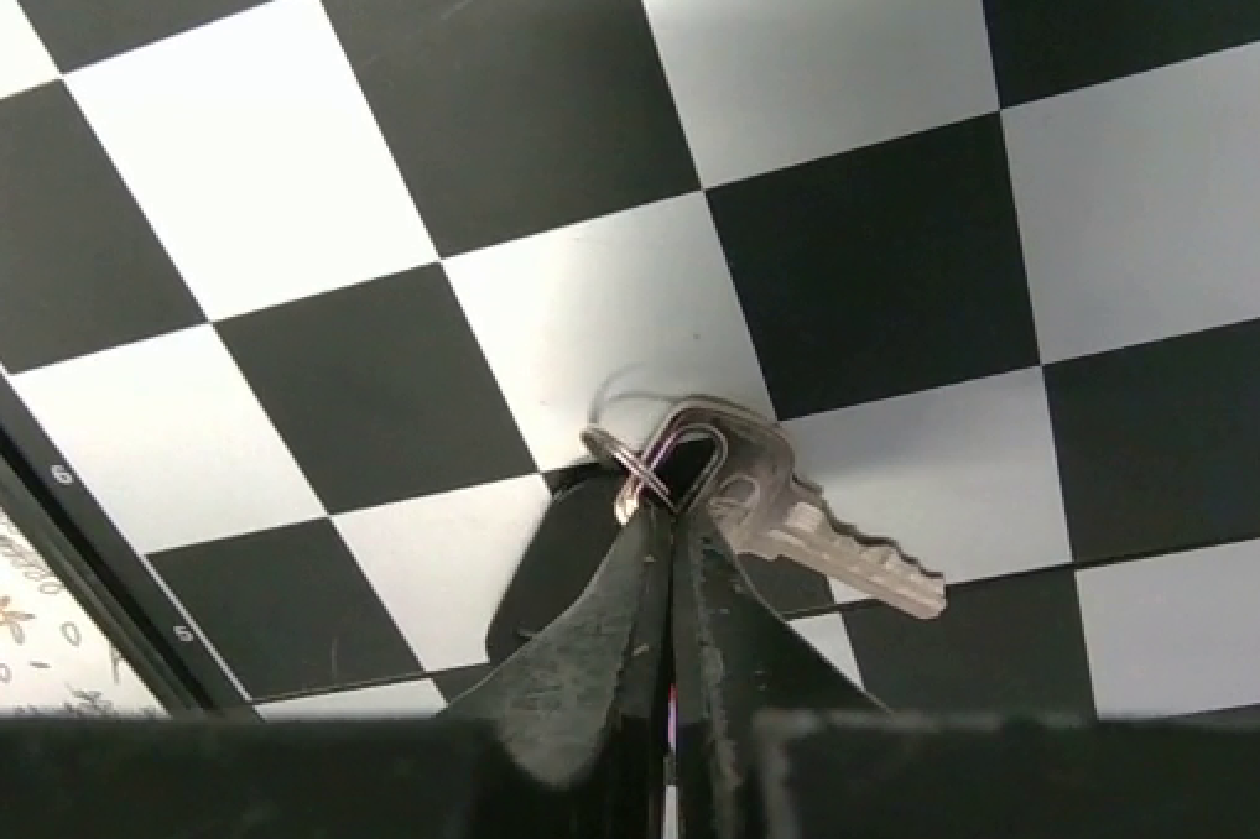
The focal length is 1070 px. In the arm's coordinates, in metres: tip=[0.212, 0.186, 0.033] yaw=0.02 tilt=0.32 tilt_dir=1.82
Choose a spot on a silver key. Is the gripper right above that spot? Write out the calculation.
Silver key: pixel (773, 516)
Where the gripper would land: (678, 491)
Error right in the picture ≈ 0.013 m
Error up in the picture ≈ -0.001 m
Picture right, in the arm's axes = (cos(yaw), sin(yaw)) = (cos(0.02), sin(0.02)) = (1.000, 0.020)
Picture up, in the arm's axes = (-sin(yaw), cos(yaw)) = (-0.020, 1.000)
Move = error right × picture right + error up × picture up = 0.013 × (1.000, 0.020) + (-0.001) × (-0.020, 1.000) = (0.013, -0.001) m
Goal = tip + move = (0.212, 0.186) + (0.013, -0.001) = (0.225, 0.185) m
Length of the move = √(0.013² + (-0.001)²) = 0.013 m
Lined up (within 0.02 m)? 0.013 < 0.02, so yes
